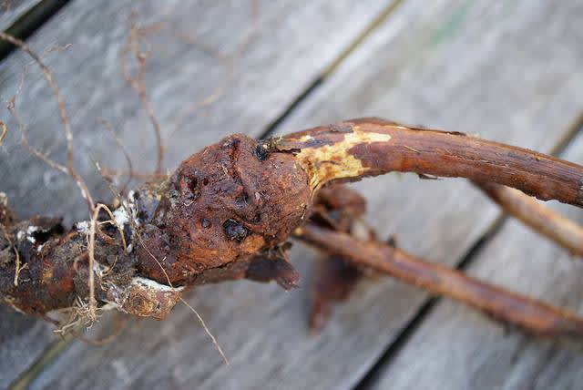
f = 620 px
(1) the gnarled root crown at 223,209 or pixel 14,163 nearer to camera
Solution: gnarled root crown at 223,209
(2) how far away is pixel 94,5 from the camera in this shot
Report lengths in millimetres. Just the number.
Solution: 238
(3) Camera distance of pixel 86,97? Report lengths in millimetres. Just the number.
Solution: 236
(4) Quick one: depth of pixel 226,293? Report lengths in millimetres. Just the number.
Solution: 241
